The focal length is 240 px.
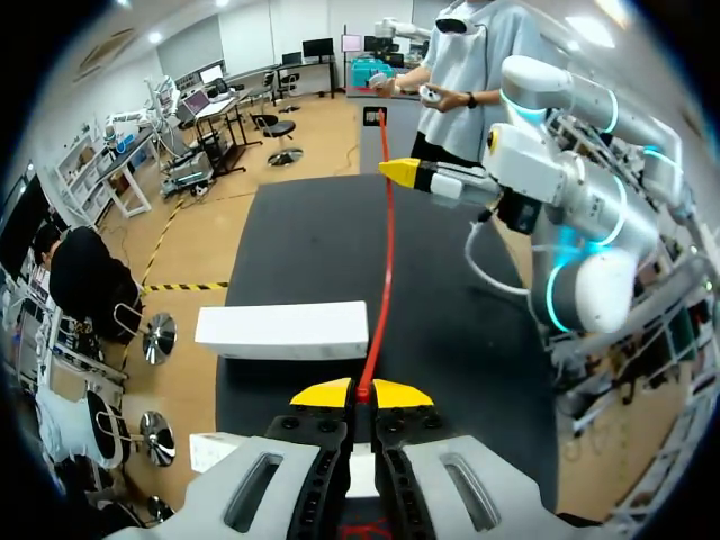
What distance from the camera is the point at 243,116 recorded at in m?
2.99

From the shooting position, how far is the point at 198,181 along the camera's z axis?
187.5cm

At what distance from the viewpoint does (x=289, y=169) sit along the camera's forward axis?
79.65 inches

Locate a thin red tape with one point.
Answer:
(390, 250)

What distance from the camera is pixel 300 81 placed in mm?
3229

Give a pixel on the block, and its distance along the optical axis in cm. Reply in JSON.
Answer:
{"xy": [282, 329], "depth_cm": 32.0}

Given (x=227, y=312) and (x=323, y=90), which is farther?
(x=323, y=90)

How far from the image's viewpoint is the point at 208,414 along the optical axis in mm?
957

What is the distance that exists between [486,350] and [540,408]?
19.4 centimetres

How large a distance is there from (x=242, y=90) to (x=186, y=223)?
1541 millimetres

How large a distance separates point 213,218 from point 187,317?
0.90 m

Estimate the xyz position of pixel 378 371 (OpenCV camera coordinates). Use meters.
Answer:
(0.023, 0.164, 0.396)

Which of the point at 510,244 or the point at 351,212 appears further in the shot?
the point at 510,244

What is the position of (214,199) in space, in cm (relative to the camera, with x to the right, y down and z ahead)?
(-141.8, -73.7, 182.7)

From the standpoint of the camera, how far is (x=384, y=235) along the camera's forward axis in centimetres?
55.8

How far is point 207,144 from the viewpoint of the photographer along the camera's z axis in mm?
1672

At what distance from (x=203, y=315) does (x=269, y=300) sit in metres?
0.16

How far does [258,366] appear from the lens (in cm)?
39.1

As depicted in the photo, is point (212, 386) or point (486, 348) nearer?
point (486, 348)
